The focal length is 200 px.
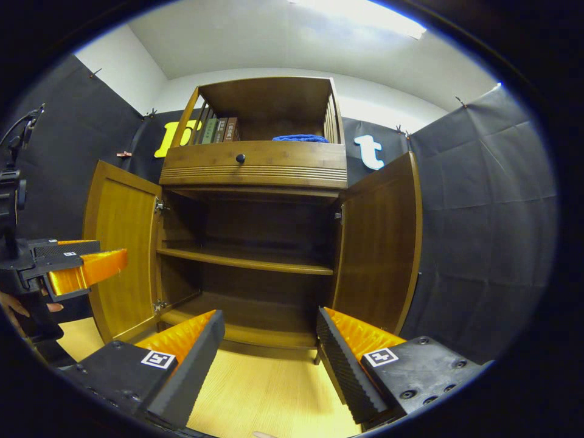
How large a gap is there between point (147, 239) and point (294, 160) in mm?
491

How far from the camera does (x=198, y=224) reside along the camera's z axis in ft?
2.46

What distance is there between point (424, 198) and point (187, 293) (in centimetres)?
136.3

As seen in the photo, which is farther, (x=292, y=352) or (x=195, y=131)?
(x=195, y=131)

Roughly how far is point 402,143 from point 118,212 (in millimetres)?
1579

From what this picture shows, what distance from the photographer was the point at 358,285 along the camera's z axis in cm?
34.5

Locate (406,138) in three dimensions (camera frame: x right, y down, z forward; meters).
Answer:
(0.867, -0.669, 1.149)

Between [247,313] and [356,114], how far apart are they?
1536 mm

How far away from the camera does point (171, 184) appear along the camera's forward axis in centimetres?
49.3

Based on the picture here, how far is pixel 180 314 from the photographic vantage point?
0.54 meters

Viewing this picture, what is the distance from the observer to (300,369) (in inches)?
17.18

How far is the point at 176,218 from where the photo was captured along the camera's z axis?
587 millimetres

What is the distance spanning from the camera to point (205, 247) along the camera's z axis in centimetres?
69.5

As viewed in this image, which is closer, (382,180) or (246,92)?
(382,180)

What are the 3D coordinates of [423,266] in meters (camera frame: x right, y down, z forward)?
(0.764, 0.296, 0.901)

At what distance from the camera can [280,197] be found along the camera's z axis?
58.7 centimetres

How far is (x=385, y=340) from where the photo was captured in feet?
0.26

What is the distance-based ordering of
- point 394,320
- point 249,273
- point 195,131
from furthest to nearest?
point 249,273 > point 195,131 > point 394,320

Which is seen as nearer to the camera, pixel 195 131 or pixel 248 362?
pixel 248 362

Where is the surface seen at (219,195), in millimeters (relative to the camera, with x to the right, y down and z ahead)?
(-234, -88, 601)

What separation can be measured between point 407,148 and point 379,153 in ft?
0.93

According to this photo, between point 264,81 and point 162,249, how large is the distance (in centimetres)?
82.5

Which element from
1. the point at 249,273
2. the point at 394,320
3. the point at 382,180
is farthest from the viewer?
the point at 249,273
